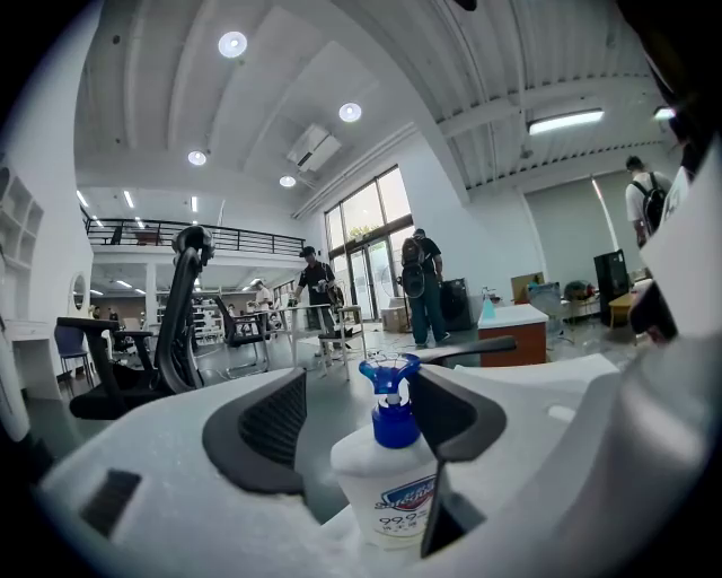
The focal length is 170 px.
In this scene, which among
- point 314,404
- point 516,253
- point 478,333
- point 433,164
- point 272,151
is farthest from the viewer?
point 272,151

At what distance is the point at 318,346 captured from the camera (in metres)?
2.990

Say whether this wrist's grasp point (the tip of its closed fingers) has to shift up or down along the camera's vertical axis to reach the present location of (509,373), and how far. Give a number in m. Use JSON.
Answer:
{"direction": "down", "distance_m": 0.164}

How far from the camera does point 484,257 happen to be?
2880 millimetres

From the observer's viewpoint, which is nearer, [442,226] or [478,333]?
[478,333]

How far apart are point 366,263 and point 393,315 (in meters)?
2.134

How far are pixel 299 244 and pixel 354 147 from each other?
4190 mm

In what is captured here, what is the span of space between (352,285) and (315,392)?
4362 mm

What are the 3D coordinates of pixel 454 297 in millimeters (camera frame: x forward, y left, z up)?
(2739, -1621, -215)

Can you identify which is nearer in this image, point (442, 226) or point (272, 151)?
point (442, 226)

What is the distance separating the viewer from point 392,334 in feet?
10.664

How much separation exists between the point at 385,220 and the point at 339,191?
7.023 feet

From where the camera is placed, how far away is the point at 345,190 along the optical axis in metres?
5.458

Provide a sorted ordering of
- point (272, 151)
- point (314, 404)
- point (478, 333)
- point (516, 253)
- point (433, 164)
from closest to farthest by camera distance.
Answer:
point (478, 333), point (314, 404), point (516, 253), point (433, 164), point (272, 151)

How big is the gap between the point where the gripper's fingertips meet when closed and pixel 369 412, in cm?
114.9

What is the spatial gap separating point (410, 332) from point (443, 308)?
787mm

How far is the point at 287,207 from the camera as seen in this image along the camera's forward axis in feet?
21.246

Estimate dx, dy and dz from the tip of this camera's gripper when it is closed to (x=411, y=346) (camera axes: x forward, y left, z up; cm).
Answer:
(220.4, -71.7, -82.2)

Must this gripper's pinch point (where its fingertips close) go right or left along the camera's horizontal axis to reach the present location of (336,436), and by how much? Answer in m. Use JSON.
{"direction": "left", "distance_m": 0.138}

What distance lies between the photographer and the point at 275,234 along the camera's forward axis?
608.6 centimetres

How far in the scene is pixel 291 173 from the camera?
17.483ft

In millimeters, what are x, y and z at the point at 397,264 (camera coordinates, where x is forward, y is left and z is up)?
(4512, -998, 550)

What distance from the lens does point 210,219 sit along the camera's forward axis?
5.264 m

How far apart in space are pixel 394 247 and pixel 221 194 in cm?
609.2

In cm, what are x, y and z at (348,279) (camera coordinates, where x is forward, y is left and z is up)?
(564.7, 41.9, 19.0)

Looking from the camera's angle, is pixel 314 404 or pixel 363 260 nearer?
pixel 314 404

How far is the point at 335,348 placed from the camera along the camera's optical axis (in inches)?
95.81
